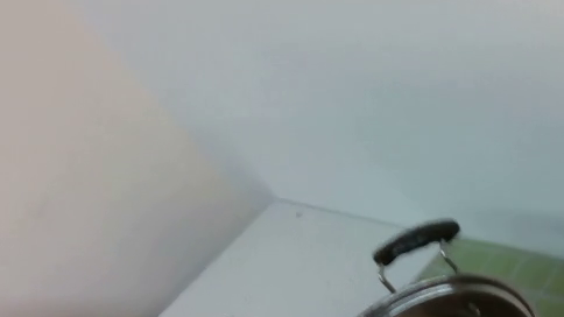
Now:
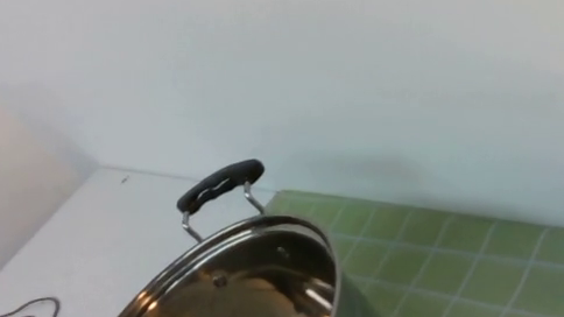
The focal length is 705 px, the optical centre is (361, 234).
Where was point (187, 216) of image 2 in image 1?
[382, 267]
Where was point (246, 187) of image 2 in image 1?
[442, 244]
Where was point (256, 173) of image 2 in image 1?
[453, 232]
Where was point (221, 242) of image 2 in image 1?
[414, 294]
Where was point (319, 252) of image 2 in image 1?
[516, 314]
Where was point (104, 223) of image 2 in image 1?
[281, 253]
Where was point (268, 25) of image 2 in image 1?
[470, 90]
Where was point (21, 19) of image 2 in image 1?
[229, 70]
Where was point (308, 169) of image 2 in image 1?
[488, 221]
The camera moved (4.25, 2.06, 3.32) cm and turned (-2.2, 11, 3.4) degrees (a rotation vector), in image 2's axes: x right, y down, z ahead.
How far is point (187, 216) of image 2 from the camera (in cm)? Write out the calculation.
Match in image 1: (382, 267)
Lens distortion: small
With the camera's turn undone = (382, 267) rotated by (2.2, -11, -3.4) degrees = (247, 243)
Disparity in x = 247 − 187 = 60 px
Pixels from centre = 247 − 361 = -114 px
Depth = (focal length × move right − pixels from centre × move ahead) ÷ disparity = (705 × 4.25 − (-114) × 3.32) ÷ 60 = (2996.25 − (-378.48)) ÷ 60 = 3374.73 ÷ 60 = 56.2 cm
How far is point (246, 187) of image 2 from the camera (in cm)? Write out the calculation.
Match in image 1: (442, 244)
Lens distortion: small
With the camera's turn undone = (442, 244) rotated by (2.2, -11, -3.4) degrees = (306, 216)
Disparity in x = 306 − 246 = 60 px
Pixels from centre = 306 − 361 = -55 px
Depth = (focal length × move right − pixels from centre × move ahead) ÷ disparity = (705 × 4.25 − (-55) × 3.32) ÷ 60 = (2996.25 − (-182.6)) ÷ 60 = 3178.85 ÷ 60 = 53.0 cm
